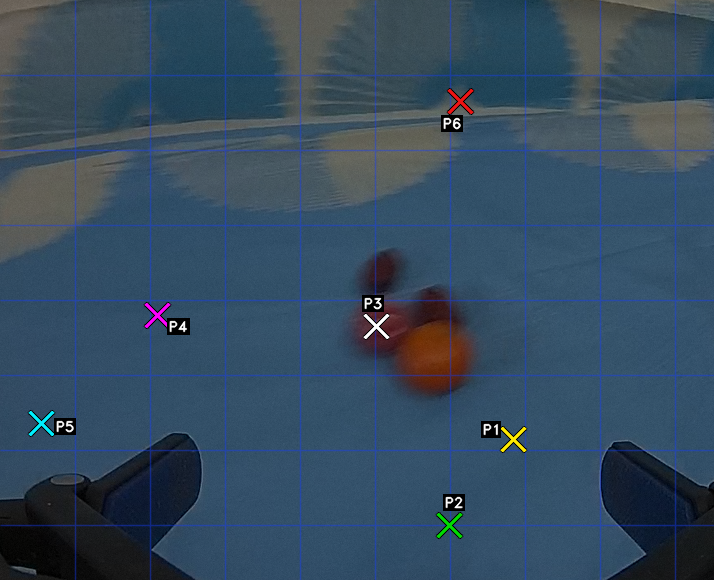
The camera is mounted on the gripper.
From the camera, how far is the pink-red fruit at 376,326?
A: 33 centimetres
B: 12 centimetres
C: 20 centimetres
A: 33 centimetres
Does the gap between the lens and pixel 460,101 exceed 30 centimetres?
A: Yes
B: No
A: Yes
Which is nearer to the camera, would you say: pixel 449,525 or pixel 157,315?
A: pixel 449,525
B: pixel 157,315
A: pixel 449,525
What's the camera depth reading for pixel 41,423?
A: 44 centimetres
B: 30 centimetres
B: 30 centimetres
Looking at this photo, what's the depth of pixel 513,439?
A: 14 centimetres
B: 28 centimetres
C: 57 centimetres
B: 28 centimetres
